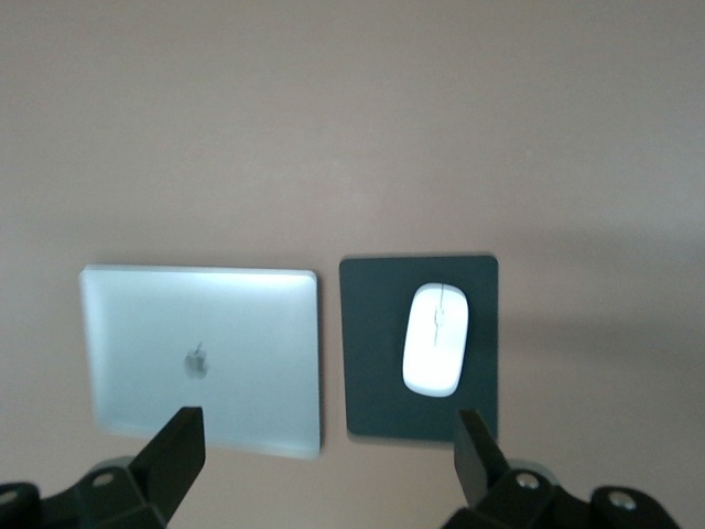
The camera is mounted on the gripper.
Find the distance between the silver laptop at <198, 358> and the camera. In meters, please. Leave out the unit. 0.502
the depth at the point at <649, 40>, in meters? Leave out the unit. 0.373
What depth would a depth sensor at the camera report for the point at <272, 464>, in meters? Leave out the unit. 0.509
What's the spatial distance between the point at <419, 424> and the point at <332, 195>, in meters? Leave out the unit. 0.265
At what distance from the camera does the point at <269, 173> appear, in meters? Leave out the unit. 0.460
